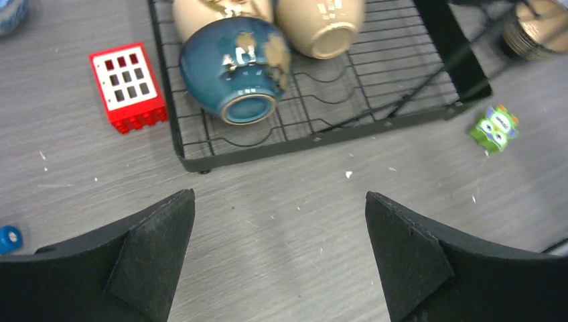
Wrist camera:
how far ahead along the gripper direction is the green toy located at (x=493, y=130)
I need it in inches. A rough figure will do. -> 9 in
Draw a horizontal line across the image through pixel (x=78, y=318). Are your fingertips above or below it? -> above
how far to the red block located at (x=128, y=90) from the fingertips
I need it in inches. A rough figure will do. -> 11 in
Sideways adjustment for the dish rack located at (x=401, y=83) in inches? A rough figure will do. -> right: 7 in
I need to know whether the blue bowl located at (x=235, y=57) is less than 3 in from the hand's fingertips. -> no
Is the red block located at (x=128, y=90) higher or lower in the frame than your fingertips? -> higher
